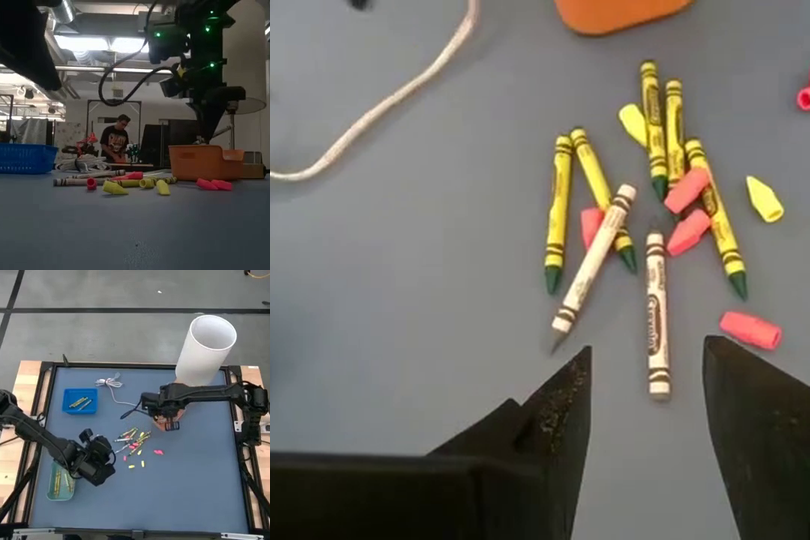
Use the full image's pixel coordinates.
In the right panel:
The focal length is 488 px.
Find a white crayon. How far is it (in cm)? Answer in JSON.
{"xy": [654, 314], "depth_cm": 22.4}
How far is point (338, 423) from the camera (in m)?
0.233
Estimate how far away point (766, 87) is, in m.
0.269
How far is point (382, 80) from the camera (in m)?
0.312
